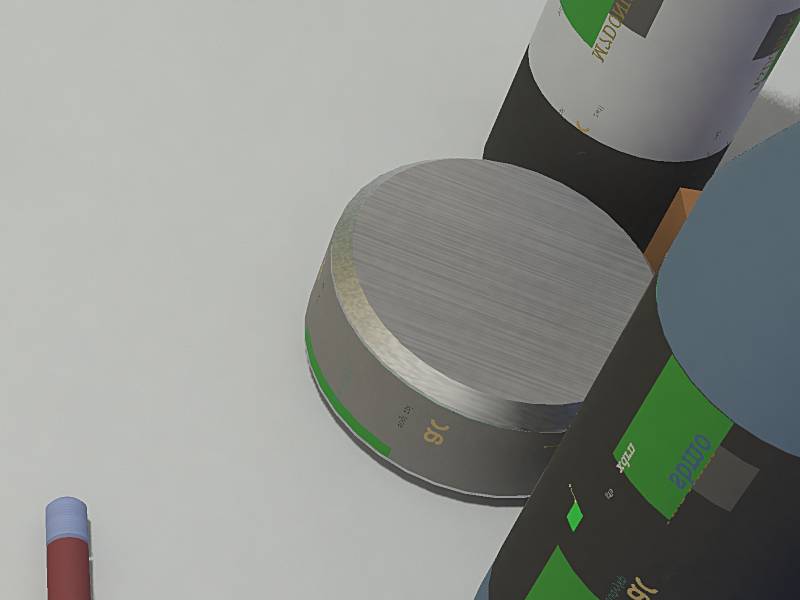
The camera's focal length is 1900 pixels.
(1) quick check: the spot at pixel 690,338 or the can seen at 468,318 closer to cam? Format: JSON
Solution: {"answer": "spot at pixel 690,338"}
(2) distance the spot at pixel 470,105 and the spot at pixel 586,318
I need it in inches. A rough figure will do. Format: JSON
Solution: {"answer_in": 4}
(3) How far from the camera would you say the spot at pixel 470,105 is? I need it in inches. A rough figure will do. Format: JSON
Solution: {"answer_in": 21}
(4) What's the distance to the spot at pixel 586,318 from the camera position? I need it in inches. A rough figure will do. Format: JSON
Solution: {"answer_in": 18}
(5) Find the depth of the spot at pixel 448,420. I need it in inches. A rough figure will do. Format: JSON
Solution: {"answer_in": 17}
